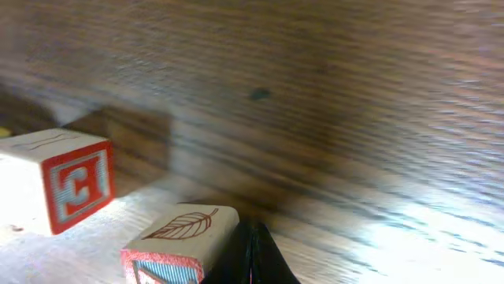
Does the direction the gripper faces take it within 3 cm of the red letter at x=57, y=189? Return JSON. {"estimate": false}
